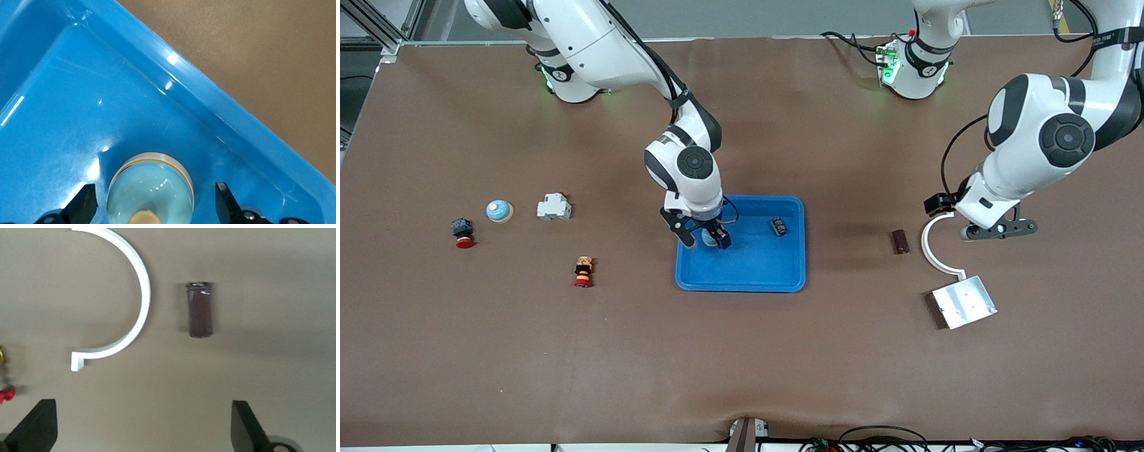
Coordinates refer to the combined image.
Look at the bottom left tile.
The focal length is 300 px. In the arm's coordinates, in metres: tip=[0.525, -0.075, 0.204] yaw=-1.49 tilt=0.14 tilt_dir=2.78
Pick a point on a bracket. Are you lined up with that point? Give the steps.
Bracket: pixel (145, 293)
Going straight down, the gripper lands at: (164, 317)
Gap right in the image ≈ -0.019 m
Gap up in the image ≈ 0.035 m
Image right, in the arm's axes = (cos(yaw), sin(yaw)) = (cos(-1.49), sin(-1.49)) = (0.081, -0.997)
Image up, in the arm's axes = (-sin(yaw), cos(yaw)) = (0.997, 0.081)
Move = gap right · image right + gap up · image up = -0.019 · (0.081, -0.997) + 0.035 · (0.997, 0.081) = (0.033, 0.022) m
Goal = tip + move = (0.525, -0.075) + (0.033, 0.022) = (0.558, -0.053) m
Distance to move = √(0.033² + 0.022²) = 0.040 m
Lined up (within 0.02 m)? 0.040 ≥ 0.02, so no
